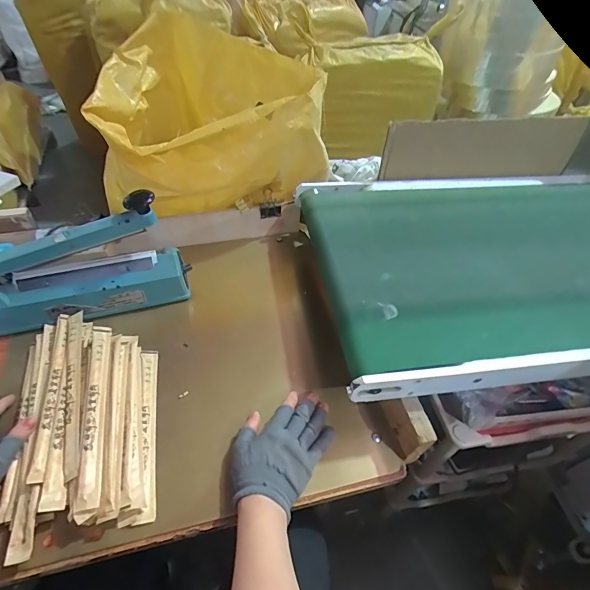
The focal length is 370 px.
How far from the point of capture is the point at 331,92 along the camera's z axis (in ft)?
3.441

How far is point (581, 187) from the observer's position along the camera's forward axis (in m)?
0.757

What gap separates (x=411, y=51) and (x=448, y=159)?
1.637 feet

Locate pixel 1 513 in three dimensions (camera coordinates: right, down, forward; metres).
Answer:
(-0.326, 0.242, 0.416)

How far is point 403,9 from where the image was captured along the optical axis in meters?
1.854

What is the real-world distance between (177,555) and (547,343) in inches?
22.34

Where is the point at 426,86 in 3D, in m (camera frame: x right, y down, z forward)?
(0.399, -0.636, 1.134)

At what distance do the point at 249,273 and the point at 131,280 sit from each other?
0.684 feet

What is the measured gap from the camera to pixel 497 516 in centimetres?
89.8

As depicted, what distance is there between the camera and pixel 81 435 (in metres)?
0.449

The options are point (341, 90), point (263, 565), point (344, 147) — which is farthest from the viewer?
point (344, 147)

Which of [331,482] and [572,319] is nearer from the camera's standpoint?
[331,482]

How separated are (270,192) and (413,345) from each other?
1.360 feet

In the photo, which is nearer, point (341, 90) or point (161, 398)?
point (161, 398)

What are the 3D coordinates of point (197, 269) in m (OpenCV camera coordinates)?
(-0.181, -0.047, 0.686)

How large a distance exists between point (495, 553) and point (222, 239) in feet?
3.011

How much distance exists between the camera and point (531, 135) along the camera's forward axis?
2.353ft

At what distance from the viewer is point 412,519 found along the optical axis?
0.889 meters

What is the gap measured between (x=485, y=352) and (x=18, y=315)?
670 mm

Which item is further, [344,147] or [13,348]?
[344,147]

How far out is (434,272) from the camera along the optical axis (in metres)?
0.569

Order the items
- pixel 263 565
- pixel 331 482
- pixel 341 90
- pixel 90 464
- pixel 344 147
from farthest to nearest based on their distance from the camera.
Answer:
pixel 344 147 → pixel 341 90 → pixel 331 482 → pixel 90 464 → pixel 263 565

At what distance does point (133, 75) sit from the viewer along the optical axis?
63.9cm
